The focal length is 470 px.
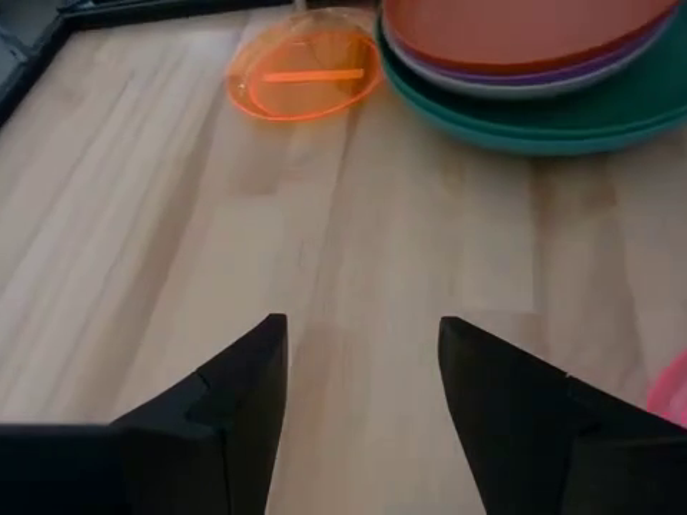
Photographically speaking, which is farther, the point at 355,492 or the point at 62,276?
the point at 62,276

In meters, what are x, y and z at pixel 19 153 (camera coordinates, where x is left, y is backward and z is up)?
(0.325, -0.452, 0.104)

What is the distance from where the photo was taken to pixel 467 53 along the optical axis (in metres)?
0.318

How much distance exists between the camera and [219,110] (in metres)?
0.423

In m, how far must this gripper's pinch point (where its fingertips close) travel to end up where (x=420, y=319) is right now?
0.170

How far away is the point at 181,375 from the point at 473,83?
0.265 m

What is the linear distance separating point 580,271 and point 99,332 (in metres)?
0.313

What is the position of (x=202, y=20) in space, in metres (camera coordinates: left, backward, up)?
(0.160, -0.519, 0.268)

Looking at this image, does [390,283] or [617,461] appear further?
[390,283]

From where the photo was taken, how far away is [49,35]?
54.4 cm

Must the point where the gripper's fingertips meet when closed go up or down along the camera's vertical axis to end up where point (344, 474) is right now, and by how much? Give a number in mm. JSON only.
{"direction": "down", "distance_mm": 91}

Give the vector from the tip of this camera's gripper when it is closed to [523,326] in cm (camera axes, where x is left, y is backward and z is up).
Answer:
(-9.3, -15.1, -1.8)

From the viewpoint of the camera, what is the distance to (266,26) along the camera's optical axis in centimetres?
48.2

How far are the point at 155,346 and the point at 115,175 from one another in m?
0.184

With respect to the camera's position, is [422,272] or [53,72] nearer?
[422,272]

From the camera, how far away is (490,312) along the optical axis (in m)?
0.269

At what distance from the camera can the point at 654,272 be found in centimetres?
26.4

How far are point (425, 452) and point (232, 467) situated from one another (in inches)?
7.67

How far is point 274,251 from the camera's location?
32.4 centimetres

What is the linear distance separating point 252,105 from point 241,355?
369mm

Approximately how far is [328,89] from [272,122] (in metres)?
0.057

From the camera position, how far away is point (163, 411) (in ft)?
0.202

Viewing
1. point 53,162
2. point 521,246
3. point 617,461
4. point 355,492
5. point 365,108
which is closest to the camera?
point 617,461

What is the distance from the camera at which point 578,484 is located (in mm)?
59

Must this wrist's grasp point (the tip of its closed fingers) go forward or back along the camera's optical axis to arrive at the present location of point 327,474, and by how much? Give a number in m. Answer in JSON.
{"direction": "forward", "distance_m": 0.129}

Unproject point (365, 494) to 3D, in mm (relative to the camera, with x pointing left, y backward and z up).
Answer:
(-11, -230, -118)

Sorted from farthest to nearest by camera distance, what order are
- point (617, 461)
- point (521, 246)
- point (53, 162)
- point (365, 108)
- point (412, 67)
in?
point (53, 162)
point (365, 108)
point (412, 67)
point (521, 246)
point (617, 461)
